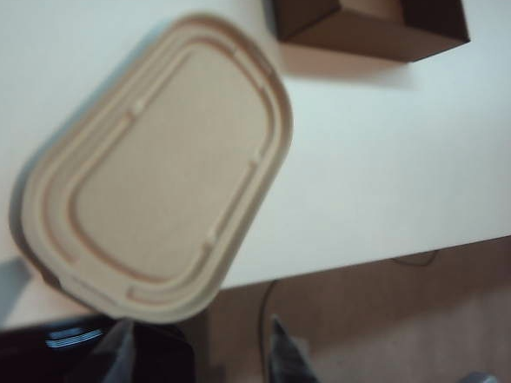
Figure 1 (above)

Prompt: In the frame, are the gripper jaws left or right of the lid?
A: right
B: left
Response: A: right

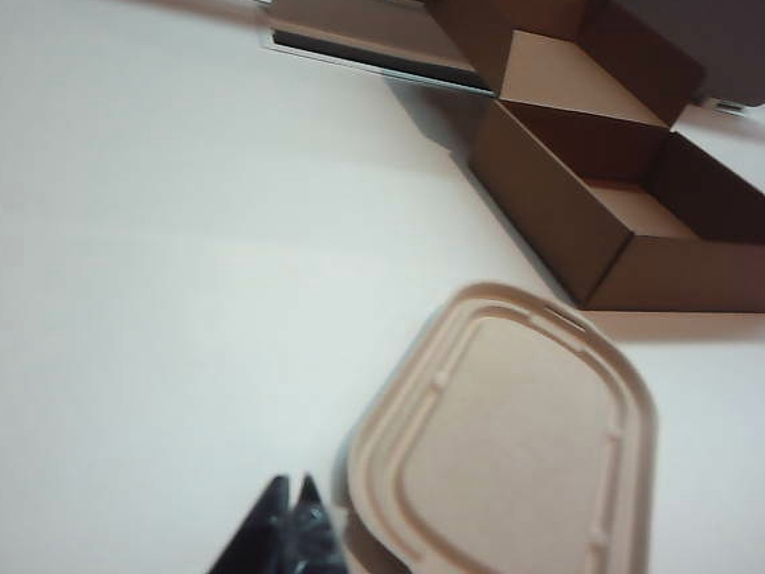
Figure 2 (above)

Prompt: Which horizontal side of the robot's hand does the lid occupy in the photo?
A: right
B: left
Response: A: right

